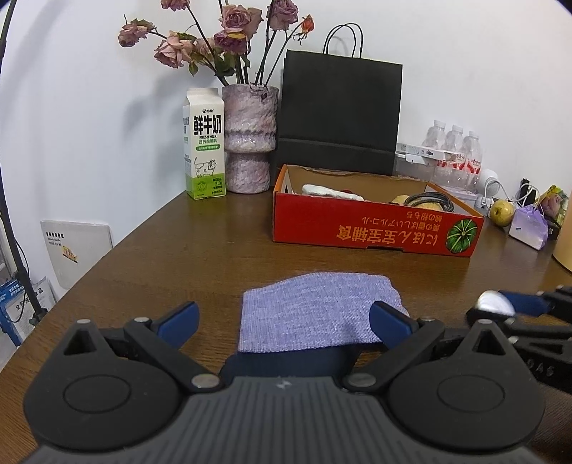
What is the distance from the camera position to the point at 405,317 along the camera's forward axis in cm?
10.8

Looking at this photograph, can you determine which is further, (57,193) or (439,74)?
(57,193)

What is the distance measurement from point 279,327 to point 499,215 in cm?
63.8

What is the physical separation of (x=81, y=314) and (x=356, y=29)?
77.3 centimetres

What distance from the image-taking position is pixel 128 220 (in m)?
0.748

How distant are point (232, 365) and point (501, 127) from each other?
90.2 cm

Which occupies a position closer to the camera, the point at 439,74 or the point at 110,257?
the point at 110,257

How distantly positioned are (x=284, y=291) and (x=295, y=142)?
38.7 centimetres

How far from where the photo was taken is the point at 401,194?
1.785ft

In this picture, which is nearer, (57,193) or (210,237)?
(210,237)

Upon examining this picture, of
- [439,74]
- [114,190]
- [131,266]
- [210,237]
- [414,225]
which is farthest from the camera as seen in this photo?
[114,190]

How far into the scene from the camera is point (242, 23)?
348mm

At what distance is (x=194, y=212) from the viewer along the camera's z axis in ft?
1.508

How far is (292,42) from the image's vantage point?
52.8cm

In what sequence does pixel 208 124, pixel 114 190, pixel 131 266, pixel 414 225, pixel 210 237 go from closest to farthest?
pixel 131 266
pixel 414 225
pixel 210 237
pixel 208 124
pixel 114 190

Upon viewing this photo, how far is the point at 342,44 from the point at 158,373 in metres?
0.716

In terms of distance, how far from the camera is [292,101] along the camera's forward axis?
1.638 feet

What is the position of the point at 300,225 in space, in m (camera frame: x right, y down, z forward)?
(0.021, -0.017, 0.353)

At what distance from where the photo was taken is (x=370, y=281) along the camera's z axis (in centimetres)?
23.8

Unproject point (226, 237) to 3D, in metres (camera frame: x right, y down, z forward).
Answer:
(-0.083, 0.000, 0.376)

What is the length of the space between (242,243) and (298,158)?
26.5 cm

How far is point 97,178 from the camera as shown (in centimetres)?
69.0

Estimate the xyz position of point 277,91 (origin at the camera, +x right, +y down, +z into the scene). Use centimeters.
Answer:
(-1.4, -31.3, 51.2)
